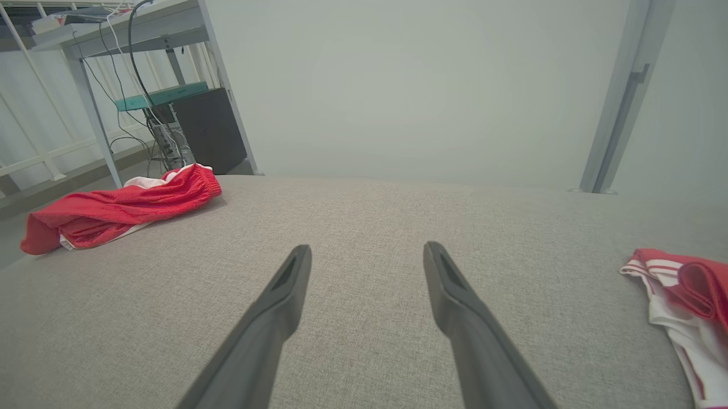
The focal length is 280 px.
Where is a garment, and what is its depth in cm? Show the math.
Position in the image: (120, 208)
Edges: (113, 190), (125, 235)
Size in pixels = √((125 - 113)² + (235 - 190)²) = 47 px
True size ≈ 6.7 cm
Depth = focal length × true size / size in pixels = 280 × 6.7 / 47 = 39.9 cm
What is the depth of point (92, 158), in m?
1.769
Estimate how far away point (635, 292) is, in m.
0.226
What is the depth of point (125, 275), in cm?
32.5
